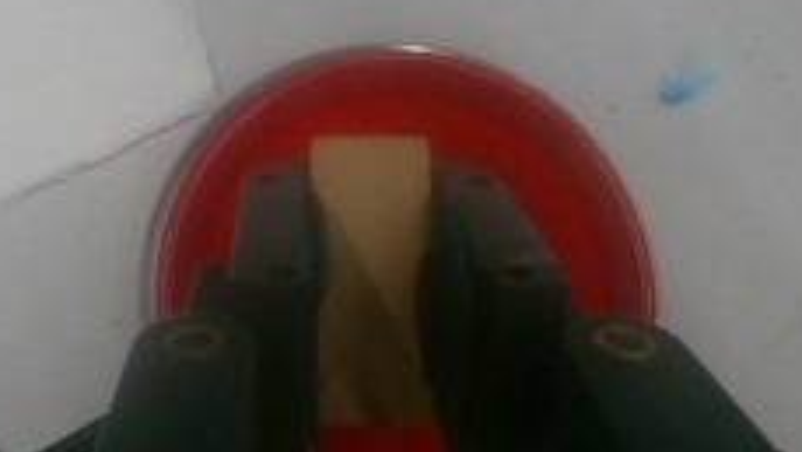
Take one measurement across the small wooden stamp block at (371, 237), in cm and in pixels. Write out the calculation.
Physical span ≈ 3.6 cm
Edge pixels: (370, 137), (374, 425)
Span in the image = √((374 - 370)² + (425 - 137)²) = 288 px
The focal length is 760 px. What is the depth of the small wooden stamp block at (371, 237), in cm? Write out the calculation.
Distance = focal length · physical span / span in the image = 760 · 3.6 / 288 = 9.5 cm
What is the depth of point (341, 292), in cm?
9.6
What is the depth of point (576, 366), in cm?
6.9
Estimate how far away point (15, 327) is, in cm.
12.4
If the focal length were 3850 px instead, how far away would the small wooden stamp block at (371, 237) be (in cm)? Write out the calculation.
Distance = focal length · physical span / span in the image = 3850 · 3.6 / 288 = 48.1 cm
